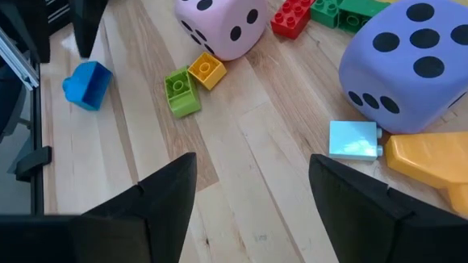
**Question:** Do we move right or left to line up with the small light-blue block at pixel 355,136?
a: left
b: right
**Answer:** b

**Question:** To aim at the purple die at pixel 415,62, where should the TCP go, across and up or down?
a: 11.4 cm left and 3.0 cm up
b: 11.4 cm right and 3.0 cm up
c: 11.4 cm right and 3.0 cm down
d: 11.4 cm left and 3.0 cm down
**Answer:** b

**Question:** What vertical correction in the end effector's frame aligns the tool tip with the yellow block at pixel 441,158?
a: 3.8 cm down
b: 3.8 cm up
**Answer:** a

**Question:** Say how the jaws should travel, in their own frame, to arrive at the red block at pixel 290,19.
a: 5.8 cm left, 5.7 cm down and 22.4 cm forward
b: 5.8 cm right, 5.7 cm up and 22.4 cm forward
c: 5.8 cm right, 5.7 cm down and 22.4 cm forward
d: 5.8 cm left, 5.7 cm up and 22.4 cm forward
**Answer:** b

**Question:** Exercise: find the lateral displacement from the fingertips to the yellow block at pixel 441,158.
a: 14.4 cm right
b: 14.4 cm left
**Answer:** a

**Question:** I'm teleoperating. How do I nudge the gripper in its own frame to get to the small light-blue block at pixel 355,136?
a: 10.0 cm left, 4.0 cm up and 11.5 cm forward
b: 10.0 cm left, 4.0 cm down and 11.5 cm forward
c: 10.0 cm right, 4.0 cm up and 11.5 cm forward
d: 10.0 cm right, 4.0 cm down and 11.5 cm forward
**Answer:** d

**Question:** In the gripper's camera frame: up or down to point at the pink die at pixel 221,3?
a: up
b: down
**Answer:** a

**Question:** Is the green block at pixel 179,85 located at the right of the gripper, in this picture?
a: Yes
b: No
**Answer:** b

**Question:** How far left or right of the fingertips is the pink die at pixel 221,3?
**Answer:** 2.0 cm left.

